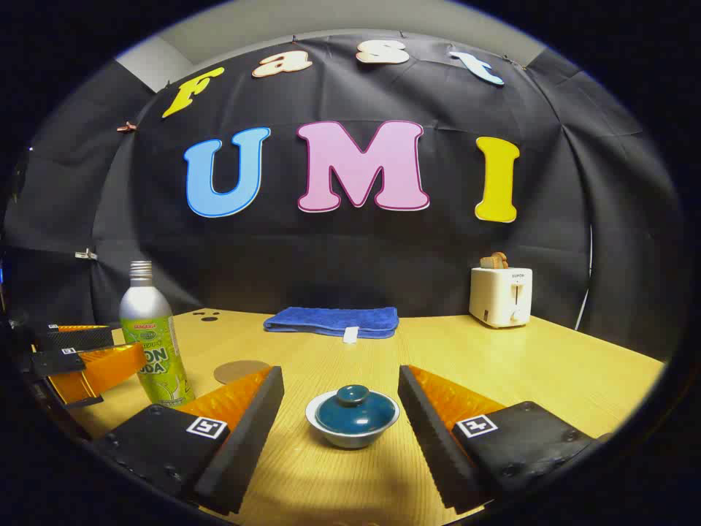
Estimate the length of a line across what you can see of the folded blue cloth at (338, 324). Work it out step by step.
Actual size ≈ 36.6 cm
Opposite edges: (263, 324), (398, 324)
Size in the image = 398 - 263 = 135 px
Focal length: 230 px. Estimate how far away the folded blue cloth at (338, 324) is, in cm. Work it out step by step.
Depth = focal length · actual size / size in the image = 230 · 36.6 / 135 = 62.4 cm
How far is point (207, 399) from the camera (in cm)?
9.1
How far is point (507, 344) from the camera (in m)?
0.394
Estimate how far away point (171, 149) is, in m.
0.629
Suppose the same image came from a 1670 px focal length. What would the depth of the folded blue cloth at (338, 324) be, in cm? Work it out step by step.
Depth = focal length · actual size / size in the image = 1670 · 36.6 / 135 = 452.8 cm
